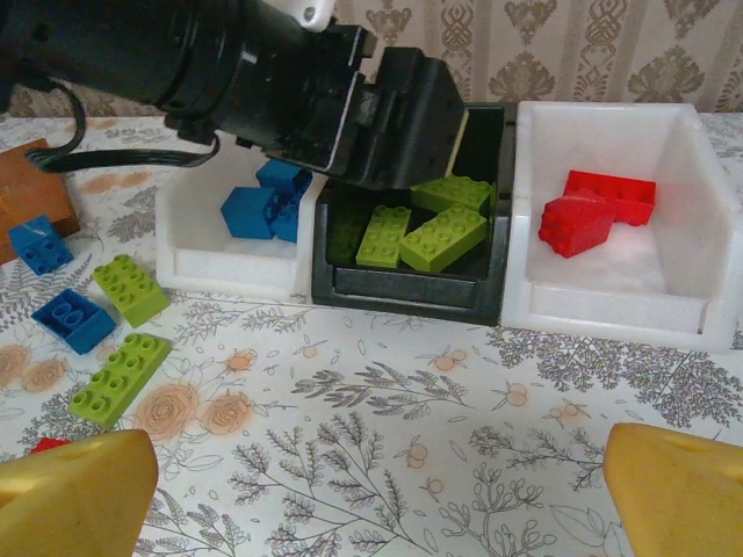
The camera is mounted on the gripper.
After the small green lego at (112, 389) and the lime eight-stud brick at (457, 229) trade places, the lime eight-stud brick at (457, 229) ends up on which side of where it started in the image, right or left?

left

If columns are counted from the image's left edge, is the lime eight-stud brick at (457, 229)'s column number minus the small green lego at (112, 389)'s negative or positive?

positive

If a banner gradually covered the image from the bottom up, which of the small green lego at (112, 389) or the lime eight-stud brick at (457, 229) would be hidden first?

the small green lego

